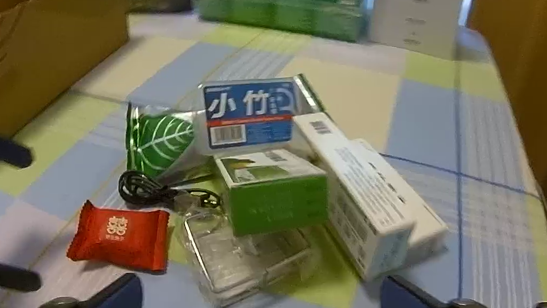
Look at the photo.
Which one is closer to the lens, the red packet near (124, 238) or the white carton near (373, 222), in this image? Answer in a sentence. Between the red packet near (124, 238) and the white carton near (373, 222), the one closer to the camera is the white carton.
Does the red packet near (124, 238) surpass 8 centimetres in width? no
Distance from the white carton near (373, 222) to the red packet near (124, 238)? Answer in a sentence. The distance separating the red packet near (124, 238) and the white carton near (373, 222) is roughly 15.9 centimetres.
